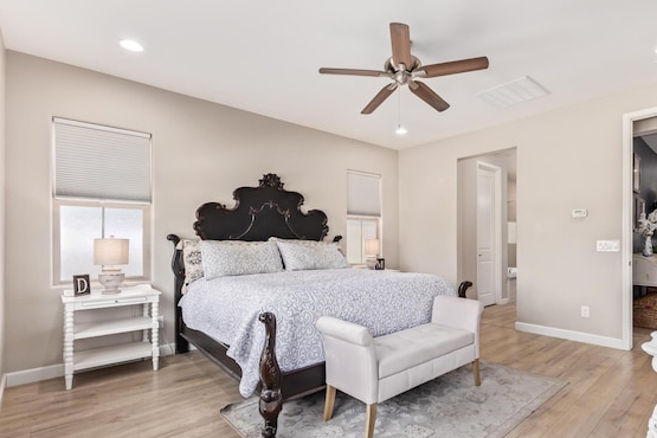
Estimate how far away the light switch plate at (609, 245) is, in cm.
392.6
